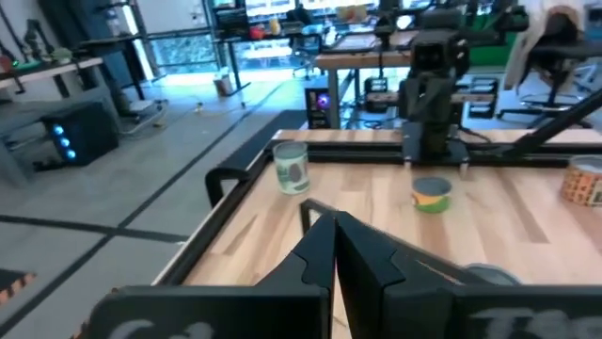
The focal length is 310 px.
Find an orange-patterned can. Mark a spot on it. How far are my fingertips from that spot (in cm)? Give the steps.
Where the fingertips would meet: pixel (332, 225), depth ~ 11.0 cm
Orange-patterned can: pixel (581, 185), depth ~ 47.1 cm
Forward = object depth - fingertip depth = 47.1 - 11.0 = 36.1 cm
Right of the fingertips ~ 42.4 cm
Down from the fingertips ~ 0.1 cm
Straight-line distance = sqrt(forward**2 + right**2 + down**2) = sqrt(36.1**2 + 42.4**2 + 0.1**2) = 55.7 cm
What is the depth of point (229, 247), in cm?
47.8
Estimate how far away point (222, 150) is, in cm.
281.9
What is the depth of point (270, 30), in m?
3.87
